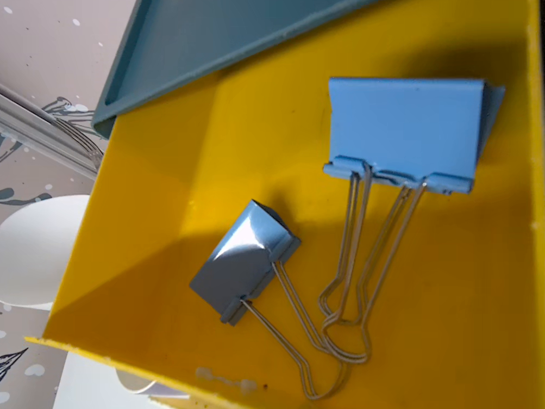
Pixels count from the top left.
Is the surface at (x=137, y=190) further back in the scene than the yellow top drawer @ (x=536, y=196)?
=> yes
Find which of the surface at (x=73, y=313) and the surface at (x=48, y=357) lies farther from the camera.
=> surface at (x=48, y=357)
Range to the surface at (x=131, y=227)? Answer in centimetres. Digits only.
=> 19.2
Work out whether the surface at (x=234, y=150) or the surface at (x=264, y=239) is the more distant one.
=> surface at (x=234, y=150)
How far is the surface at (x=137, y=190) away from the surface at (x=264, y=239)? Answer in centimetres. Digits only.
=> 7.8
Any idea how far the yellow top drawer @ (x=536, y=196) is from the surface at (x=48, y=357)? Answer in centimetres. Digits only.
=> 68.7
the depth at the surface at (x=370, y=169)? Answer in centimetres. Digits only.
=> 13.4
